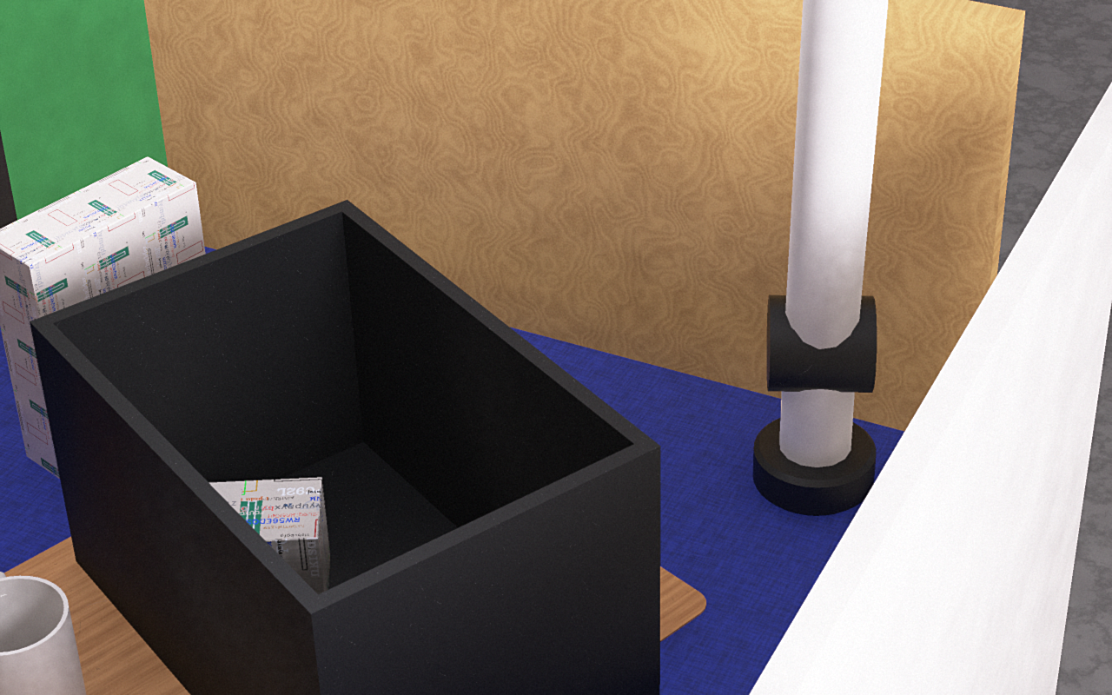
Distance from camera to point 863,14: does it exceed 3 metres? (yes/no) no
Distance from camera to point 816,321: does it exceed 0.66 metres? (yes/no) yes
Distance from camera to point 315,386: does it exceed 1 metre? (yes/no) yes
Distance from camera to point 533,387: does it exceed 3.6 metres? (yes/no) no
